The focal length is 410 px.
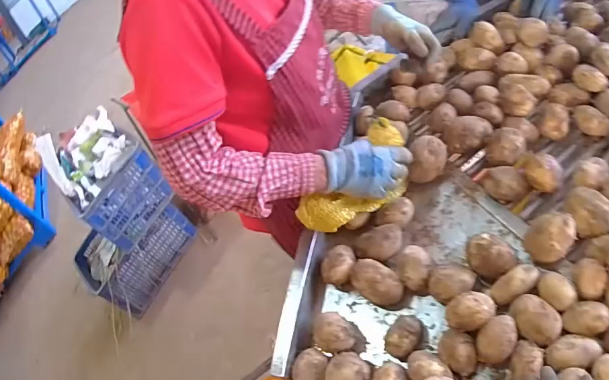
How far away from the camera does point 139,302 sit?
178.2 cm

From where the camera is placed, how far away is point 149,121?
0.471 m

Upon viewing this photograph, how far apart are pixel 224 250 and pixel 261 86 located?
1.328 m

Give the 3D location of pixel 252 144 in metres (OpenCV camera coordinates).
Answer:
(-0.081, -0.069, 0.621)

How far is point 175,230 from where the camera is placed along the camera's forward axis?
1845 millimetres

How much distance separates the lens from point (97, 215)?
1.475 m

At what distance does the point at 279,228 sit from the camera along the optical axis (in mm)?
789

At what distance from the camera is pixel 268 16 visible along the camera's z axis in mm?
524

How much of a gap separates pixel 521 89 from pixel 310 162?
0.391m

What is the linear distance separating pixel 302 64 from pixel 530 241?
0.420m

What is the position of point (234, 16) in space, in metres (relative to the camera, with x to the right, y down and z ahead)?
(-0.097, -0.211, 0.471)

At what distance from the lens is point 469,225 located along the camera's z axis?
62.5 cm

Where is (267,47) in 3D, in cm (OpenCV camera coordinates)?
(-5.8, -18.8, 52.4)

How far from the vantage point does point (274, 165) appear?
0.583m

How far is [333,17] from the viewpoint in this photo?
29.67 inches
